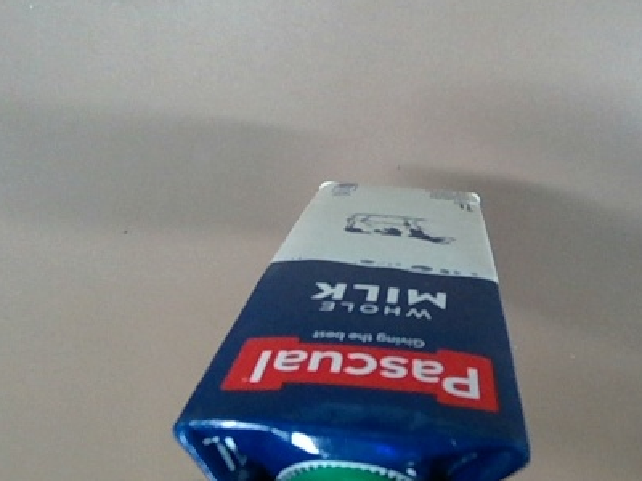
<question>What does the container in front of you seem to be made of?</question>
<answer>It seems to be made of coated cardboard.</answer>
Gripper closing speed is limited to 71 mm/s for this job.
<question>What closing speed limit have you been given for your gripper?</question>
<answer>71 mm/s</answer>
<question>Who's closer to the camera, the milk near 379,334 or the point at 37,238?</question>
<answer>the milk near 379,334</answer>
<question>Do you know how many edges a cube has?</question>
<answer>Twelve edges</answer>
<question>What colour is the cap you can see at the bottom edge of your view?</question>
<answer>The cap is green.</answer>
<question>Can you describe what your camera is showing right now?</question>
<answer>A carton of Pascual whole milk appears upside down in view against a plain beige-grey surface.</answer>
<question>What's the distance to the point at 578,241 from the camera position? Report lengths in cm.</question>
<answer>44.1 centimeters</answer>
